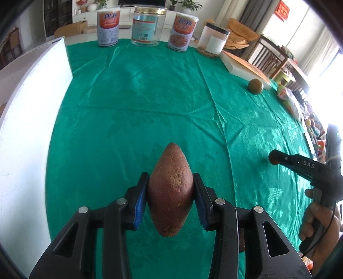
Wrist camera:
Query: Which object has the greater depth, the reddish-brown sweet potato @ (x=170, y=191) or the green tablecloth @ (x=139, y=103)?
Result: the green tablecloth
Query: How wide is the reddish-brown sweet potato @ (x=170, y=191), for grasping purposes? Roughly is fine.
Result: roughly 0.04 meters
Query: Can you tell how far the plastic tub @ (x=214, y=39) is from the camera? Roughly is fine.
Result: roughly 0.30 meters
